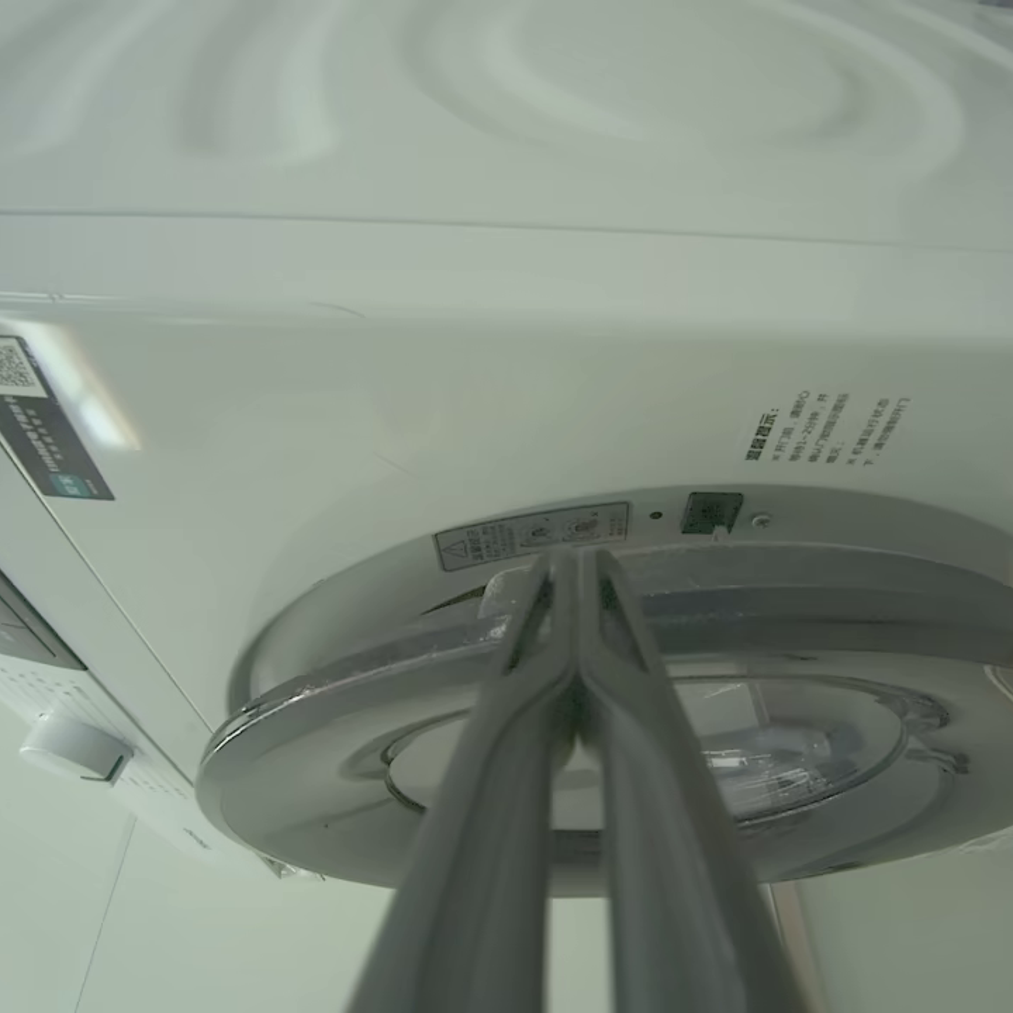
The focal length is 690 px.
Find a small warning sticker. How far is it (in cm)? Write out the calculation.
Location: (830, 427)
Opposite edges: (751, 424), (897, 431)
Size in the image = sqrt((897 - 751)^2 + (431 - 424)^2) = 146 px
True size: about 4.7 cm
Distance from the camera = focal length * true size / size in the image = 690 * 4.7 / 146 = 22.2 cm
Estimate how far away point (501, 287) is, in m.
0.196
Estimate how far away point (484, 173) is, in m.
0.240
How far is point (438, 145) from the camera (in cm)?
24.7
